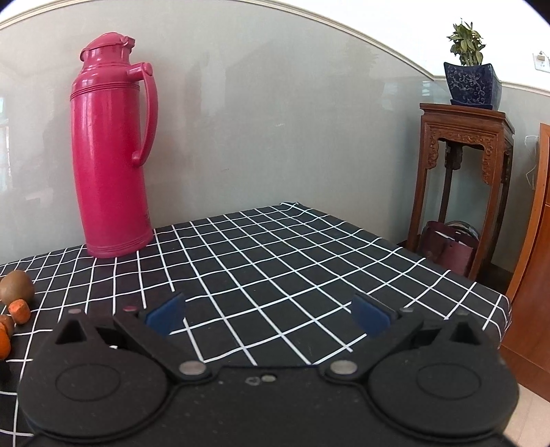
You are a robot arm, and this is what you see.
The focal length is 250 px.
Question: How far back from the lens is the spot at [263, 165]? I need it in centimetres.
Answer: Roughly 59.8 cm.

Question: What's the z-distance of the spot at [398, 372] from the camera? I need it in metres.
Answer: It's about 0.050 m away.

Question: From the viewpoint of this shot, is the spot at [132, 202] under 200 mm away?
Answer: no

